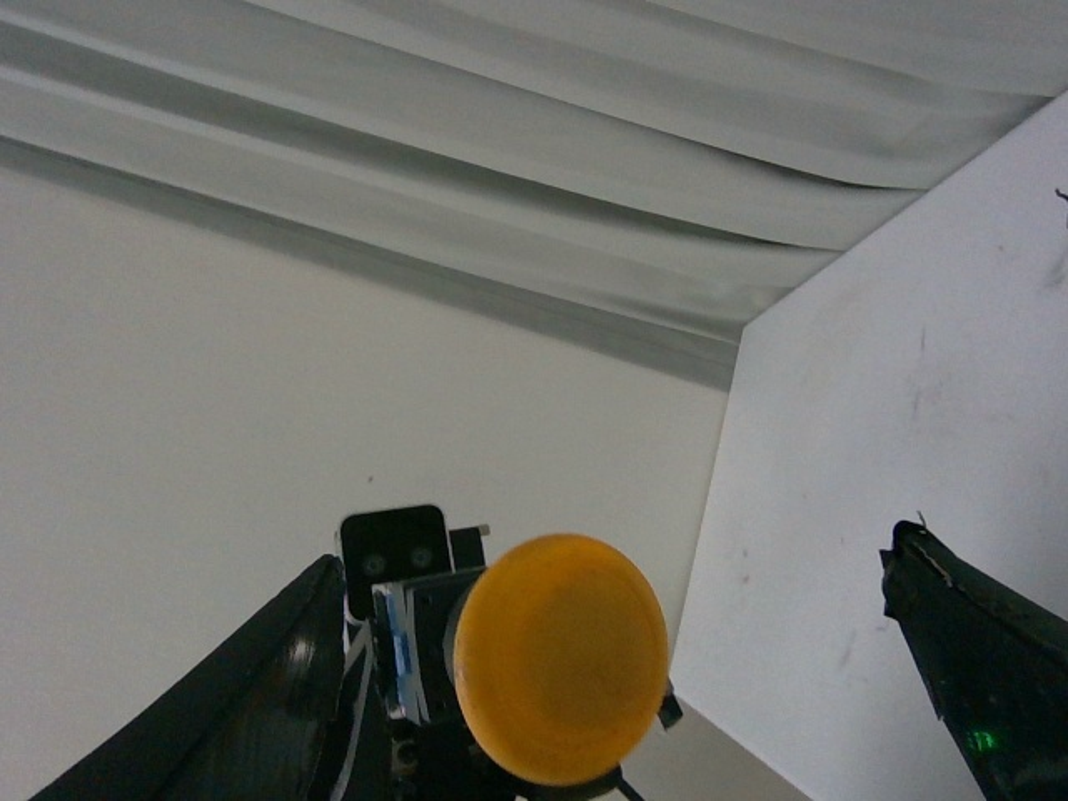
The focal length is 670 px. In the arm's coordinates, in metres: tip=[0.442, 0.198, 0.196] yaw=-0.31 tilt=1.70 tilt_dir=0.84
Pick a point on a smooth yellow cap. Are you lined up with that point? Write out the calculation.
Smooth yellow cap: at (561, 633)
Where the gripper would land if it went straight down: (586, 557)
Gap right in the picture ≈ -0.009 m
Gap up in the picture ≈ -0.009 m
Picture right, in the arm's axes = (cos(yaw), sin(yaw)) = (cos(-0.31), sin(-0.31)) = (0.952, -0.305)
Picture up, in the arm's axes = (-sin(yaw), cos(yaw)) = (0.305, 0.952)
Move = gap right × picture right + gap up × picture up = -0.009 × (0.952, -0.305) + (-0.009) × (0.305, 0.952) = (-0.011, -0.006) m
Target = tip + move = (0.442, 0.198) + (-0.011, -0.006) = (0.431, 0.192) m
Distance to move = √((-0.011)² + (-0.006)²) = 0.013 m
Lined up (within 0.02 m)? 0.013 < 0.02, so yes
